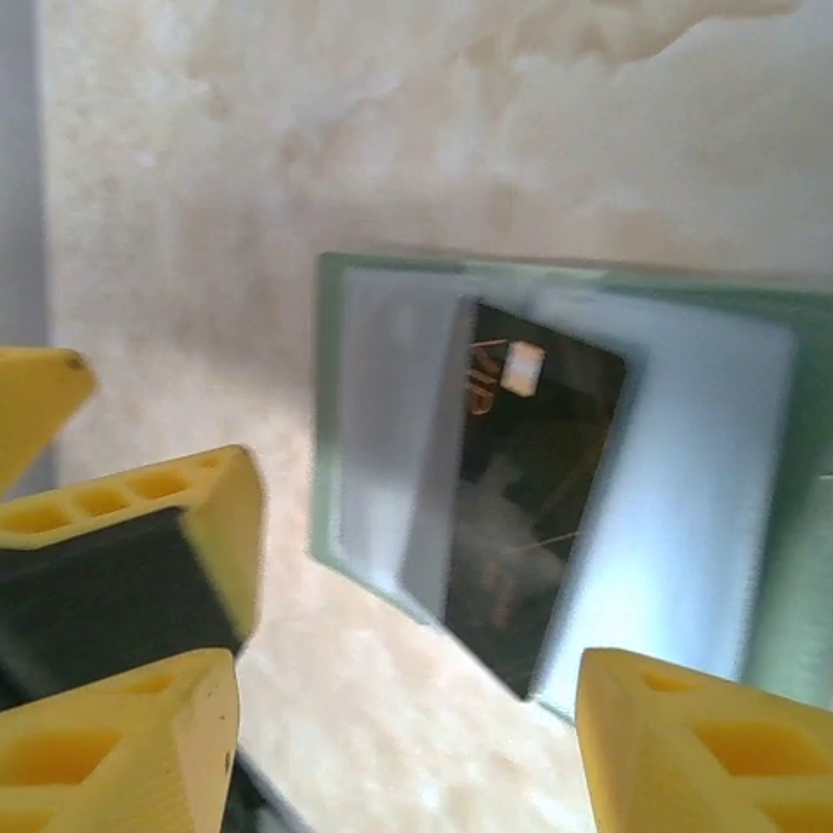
Measured at the fingertips, my distance to the black VIP credit card located at (544, 391) is 8.0 centimeters.
